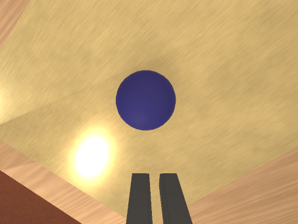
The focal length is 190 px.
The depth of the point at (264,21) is 21.7 cm.
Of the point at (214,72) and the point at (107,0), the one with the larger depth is the point at (214,72).
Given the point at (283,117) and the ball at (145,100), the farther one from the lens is the point at (283,117).
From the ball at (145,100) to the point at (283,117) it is 20.5 cm.
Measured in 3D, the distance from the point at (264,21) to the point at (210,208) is 31.3 cm.
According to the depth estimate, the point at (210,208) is 36.8 cm from the camera.
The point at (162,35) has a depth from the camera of 21.9 cm.
